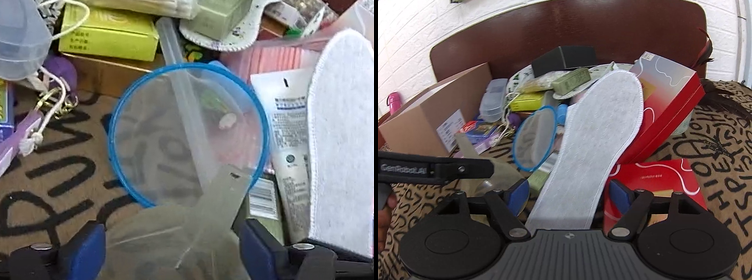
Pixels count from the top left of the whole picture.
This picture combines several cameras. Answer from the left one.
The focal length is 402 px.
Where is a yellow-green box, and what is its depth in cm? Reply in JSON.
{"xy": [110, 32], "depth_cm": 25.8}
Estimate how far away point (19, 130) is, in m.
0.22
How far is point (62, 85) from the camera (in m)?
0.25
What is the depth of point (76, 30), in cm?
25.2
